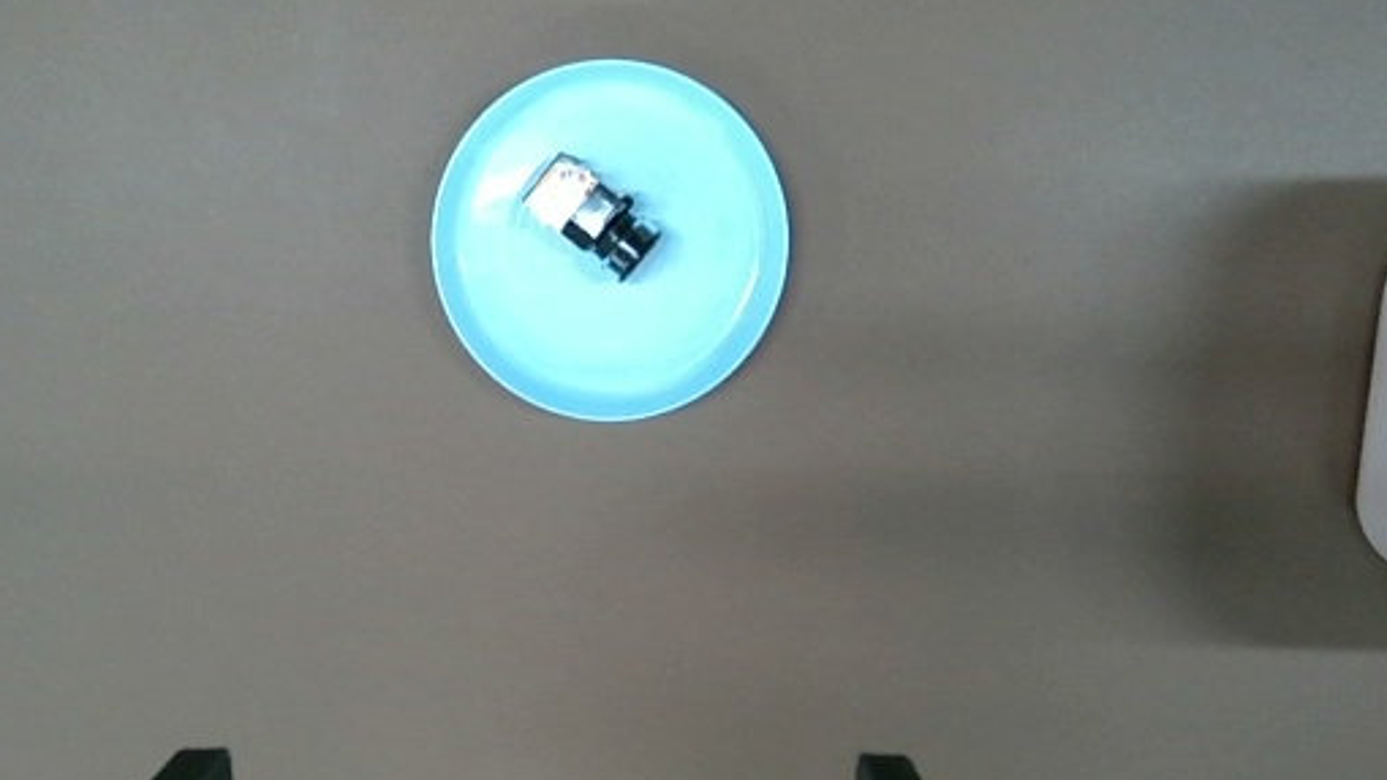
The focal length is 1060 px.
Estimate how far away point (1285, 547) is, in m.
0.581
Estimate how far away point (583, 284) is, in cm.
56.3
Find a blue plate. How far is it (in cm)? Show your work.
Pixel: (586, 346)
Edge pixels: (609, 61), (609, 419)
Apparent span = 419 − 61 = 358 px
Real span ≈ 18.6 cm
Distance from the camera = focal length × real span / apparent span = 1060 × 18.6 / 358 = 55.1 cm
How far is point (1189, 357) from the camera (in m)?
0.566
